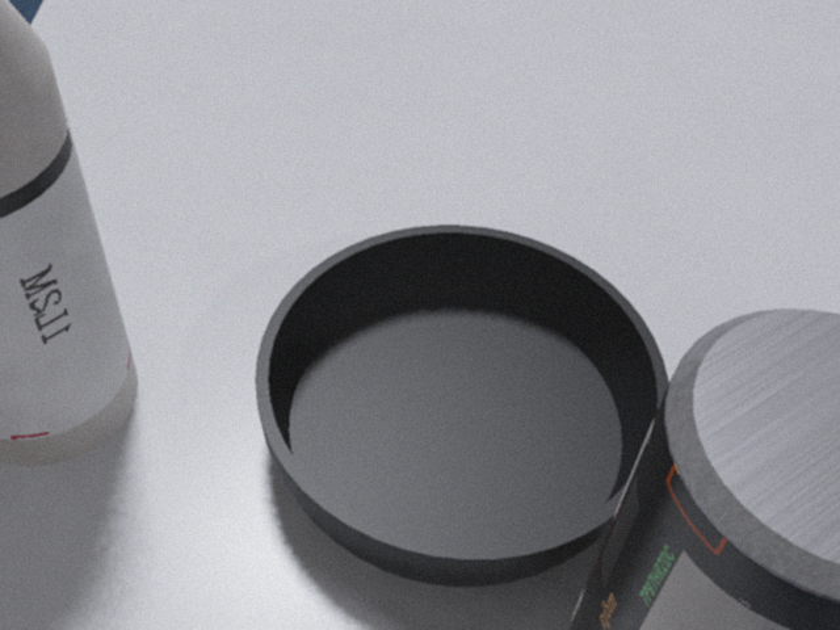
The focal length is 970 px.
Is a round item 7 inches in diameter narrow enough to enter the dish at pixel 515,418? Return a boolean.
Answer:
false
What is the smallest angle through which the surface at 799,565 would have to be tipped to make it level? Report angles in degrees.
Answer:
45°
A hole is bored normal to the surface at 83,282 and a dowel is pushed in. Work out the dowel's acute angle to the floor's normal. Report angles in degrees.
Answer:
90°
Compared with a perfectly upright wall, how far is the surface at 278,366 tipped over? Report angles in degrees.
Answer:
8°
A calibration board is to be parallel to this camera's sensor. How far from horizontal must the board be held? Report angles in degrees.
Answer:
41°
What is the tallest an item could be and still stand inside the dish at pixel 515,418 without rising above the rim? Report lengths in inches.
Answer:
1 inch
